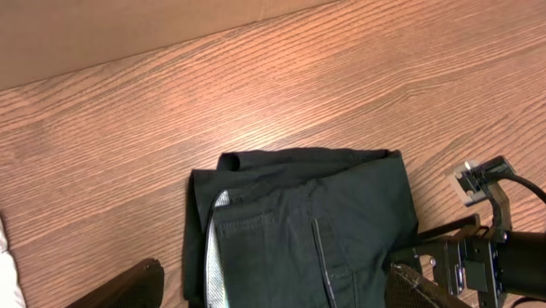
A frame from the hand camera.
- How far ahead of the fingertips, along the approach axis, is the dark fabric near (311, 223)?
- roughly 8.6 in
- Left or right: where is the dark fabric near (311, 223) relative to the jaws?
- right
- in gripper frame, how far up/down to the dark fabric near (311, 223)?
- 5.5 in down
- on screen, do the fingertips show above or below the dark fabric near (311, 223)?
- below
